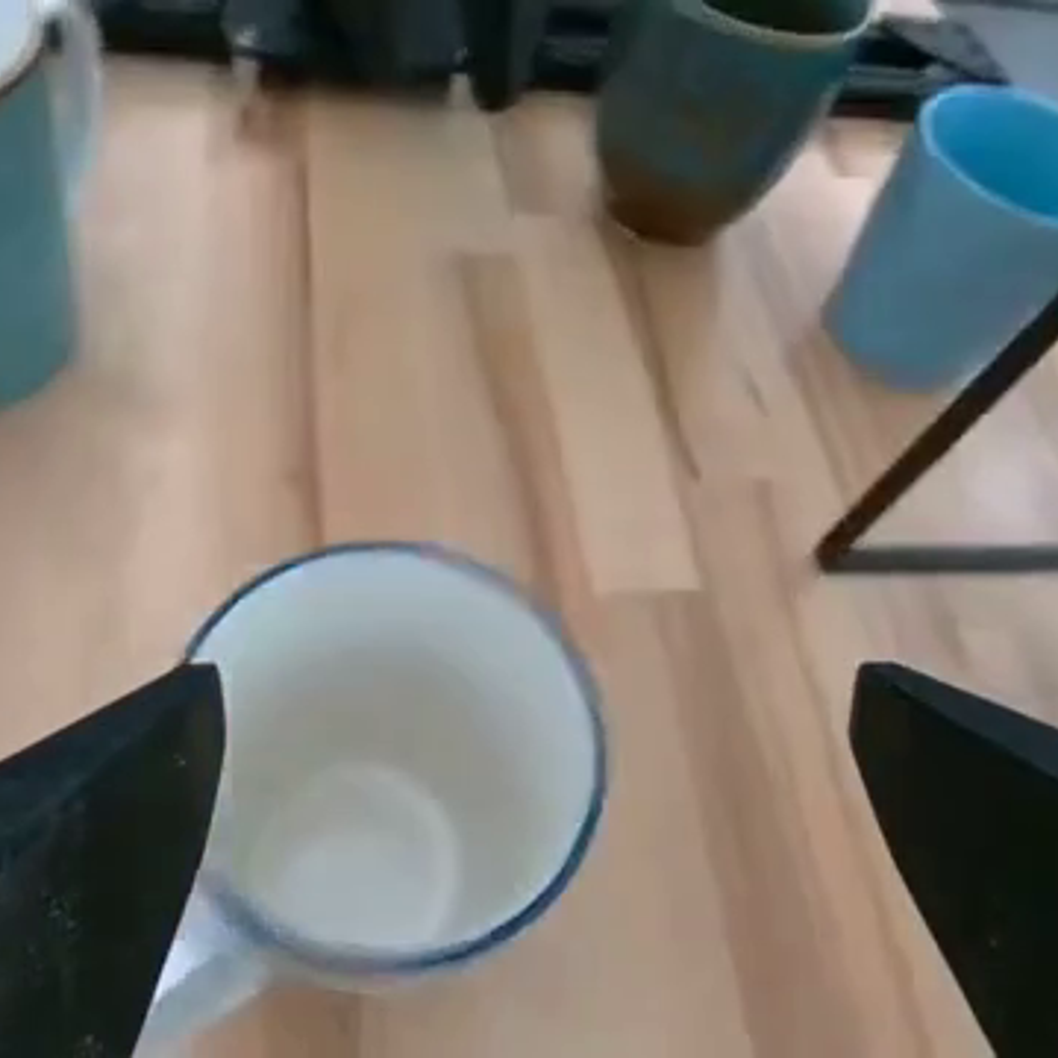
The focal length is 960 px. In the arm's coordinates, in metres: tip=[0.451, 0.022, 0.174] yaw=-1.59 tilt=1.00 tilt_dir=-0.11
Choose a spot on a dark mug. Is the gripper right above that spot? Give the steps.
Dark mug: at (724, 69)
Spot straight below the gripper: (403, 1006)
Error right in the image ≈ 0.102 m
Error up in the image ≈ 0.310 m
Image right, in the arm's axes = (cos(yaw), sin(yaw)) = (cos(-1.59), sin(-1.59)) = (-0.019, -1.000)
Image up, in the arm's axes = (-sin(yaw), cos(yaw)) = (1.000, -0.019)
Move = error right * image right + error up * image up = 0.102 * (-0.019, -1.000) + 0.310 * (1.000, -0.019) = (0.308, -0.108) m
New position = tip + move = (0.451, 0.022) + (0.308, -0.108) = (0.759, -0.086) m
Distance to move = sqrt(0.308^2 + (-0.108)^2) = 0.326 m
Lined up (within 0.02 m)? 0.326 >= 0.02, so no
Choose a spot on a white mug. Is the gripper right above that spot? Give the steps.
White mug: at (412, 783)
Spot straight below the gripper: (403, 1006)
Error right in the image ≈ 0.000 m
Error up in the image ≈ 0.060 m
Image right, in the arm's axes = (cos(yaw), sin(yaw)) = (cos(-1.59), sin(-1.59)) = (-0.019, -1.000)
Image up, in the arm's axes = (-sin(yaw), cos(yaw)) = (1.000, -0.019)
Move = error right * image right + error up * image up = 0.000 * (-0.019, -1.000) + 0.060 * (1.000, -0.019) = (0.060, -0.001) m
New position = tip + move = (0.451, 0.022) + (0.060, -0.001) = (0.511, 0.021) m
Distance to move = sqrt(0.060^2 + (-0.001)^2) = 0.060 m
Lined up (within 0.02 m)? 0.060 >= 0.02, so no
